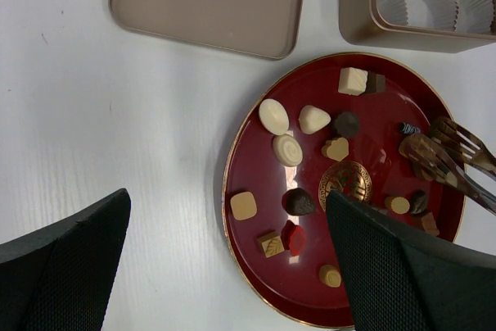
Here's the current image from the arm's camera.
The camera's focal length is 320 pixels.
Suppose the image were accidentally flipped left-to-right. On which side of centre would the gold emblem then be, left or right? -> left
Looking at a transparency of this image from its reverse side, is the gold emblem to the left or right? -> left
